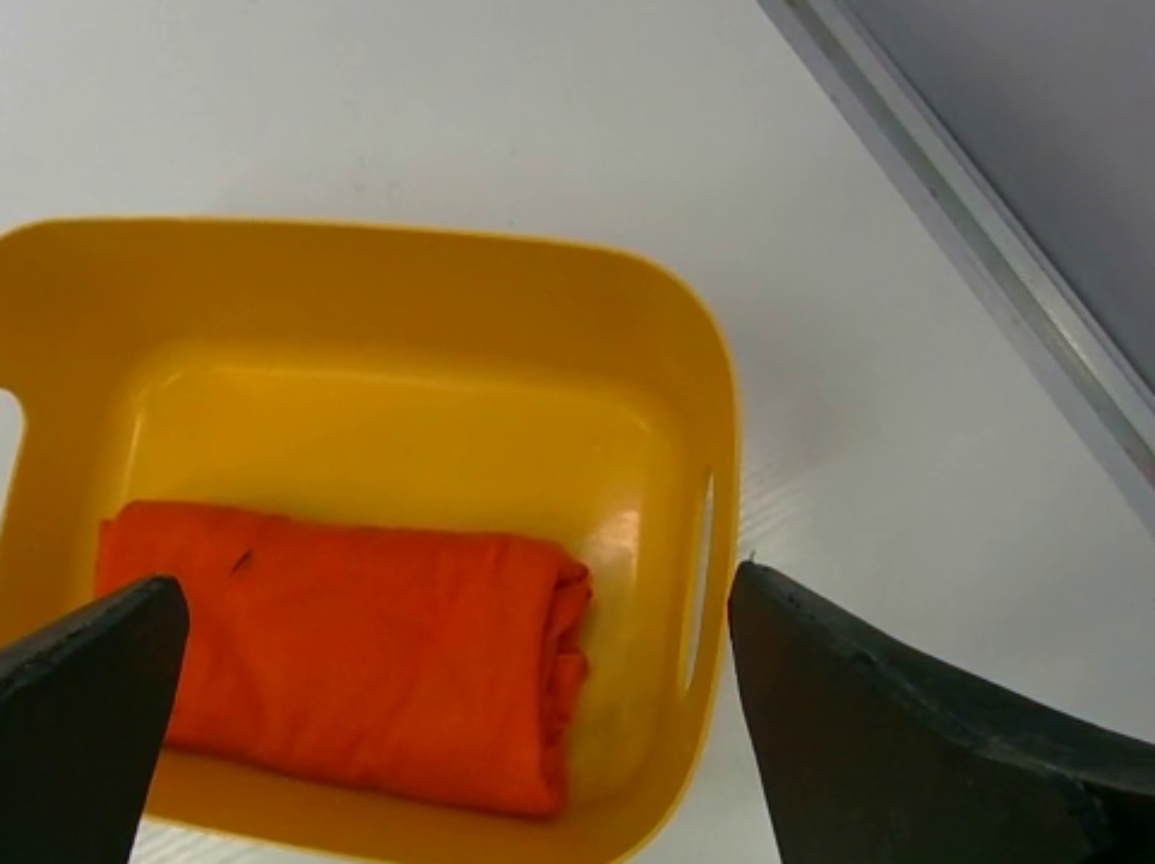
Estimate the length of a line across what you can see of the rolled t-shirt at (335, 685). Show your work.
Real span ~ 10.2 cm
Opposite edges: (326, 783), (351, 525)
Span in pixels = sqrt((351 - 326)**2 + (783 - 525)**2) = 259 px
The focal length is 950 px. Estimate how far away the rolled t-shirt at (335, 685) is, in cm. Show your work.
Distance = focal length * real span / span in pixels = 950 * 10.2 / 259 = 37.4 cm
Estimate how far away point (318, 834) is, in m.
0.310
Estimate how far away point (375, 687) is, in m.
0.366
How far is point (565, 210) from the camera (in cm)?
45.2
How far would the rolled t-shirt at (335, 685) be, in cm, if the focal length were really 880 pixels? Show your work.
Distance = focal length * real span / span in pixels = 880 * 10.2 / 259 = 34.7 cm
